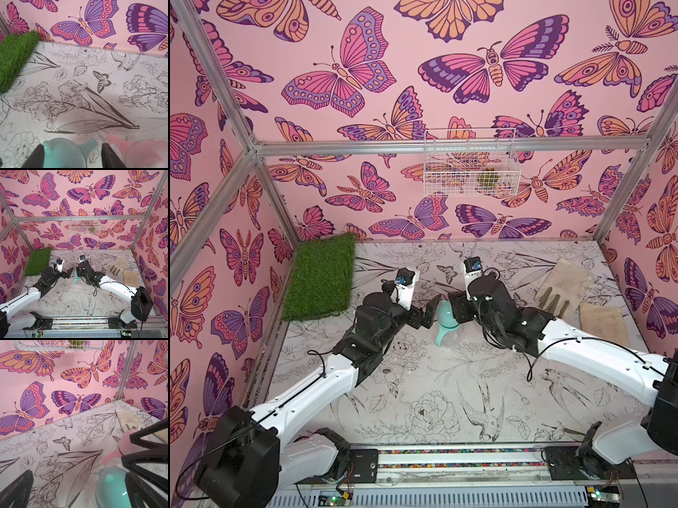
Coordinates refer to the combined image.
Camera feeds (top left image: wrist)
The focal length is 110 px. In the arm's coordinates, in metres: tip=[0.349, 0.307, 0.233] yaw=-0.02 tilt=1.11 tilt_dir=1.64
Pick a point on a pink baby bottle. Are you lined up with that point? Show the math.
Pink baby bottle: pixel (154, 154)
Spot straight below the gripper: (86, 165)
Error right in the picture ≈ 0.083 m
Error up in the picture ≈ 0.002 m
Picture right, in the arm's axes = (cos(yaw), sin(yaw)) = (cos(-0.02), sin(-0.02)) = (1.000, -0.020)
Picture up, in the arm's axes = (-sin(yaw), cos(yaw)) = (0.020, 1.000)
Move = error right × picture right + error up × picture up = 0.083 × (1.000, -0.020) + 0.002 × (0.020, 1.000) = (0.083, 0.000) m
Goal = tip + move = (0.349, 0.307) + (0.083, 0.000) = (0.432, 0.307) m
Distance to move = √(0.083² + 0.000²) = 0.083 m
Lined up (within 0.02 m)? 0.083 ≥ 0.02, so no
